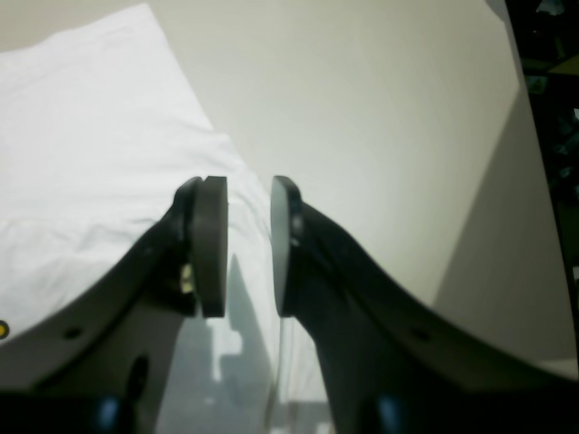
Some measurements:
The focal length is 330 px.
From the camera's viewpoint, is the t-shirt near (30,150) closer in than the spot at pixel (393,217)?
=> Yes
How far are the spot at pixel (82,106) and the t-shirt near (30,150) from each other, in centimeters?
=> 4.2 centimeters
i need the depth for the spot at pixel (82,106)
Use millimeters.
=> It's 207 millimeters away.
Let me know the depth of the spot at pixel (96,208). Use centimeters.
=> 20.0 centimeters from the camera.
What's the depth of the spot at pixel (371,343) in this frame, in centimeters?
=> Approximately 6.2 centimeters.
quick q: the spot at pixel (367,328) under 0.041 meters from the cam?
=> No
